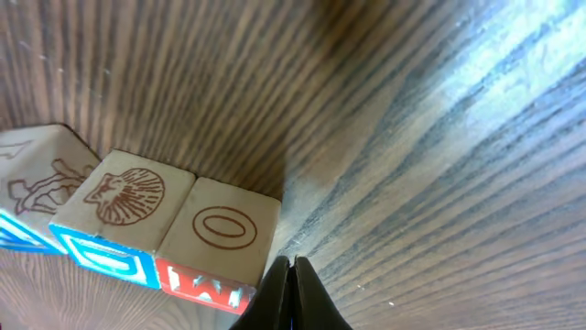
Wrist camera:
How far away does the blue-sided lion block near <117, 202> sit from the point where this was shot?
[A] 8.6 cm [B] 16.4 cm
[A] 8.6 cm
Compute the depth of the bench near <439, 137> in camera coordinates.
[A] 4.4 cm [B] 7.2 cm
[B] 7.2 cm
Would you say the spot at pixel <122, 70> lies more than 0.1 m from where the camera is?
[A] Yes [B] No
[B] No
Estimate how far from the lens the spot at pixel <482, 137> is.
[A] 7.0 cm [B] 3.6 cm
[A] 7.0 cm
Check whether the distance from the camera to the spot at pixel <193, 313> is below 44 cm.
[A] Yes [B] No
[A] Yes
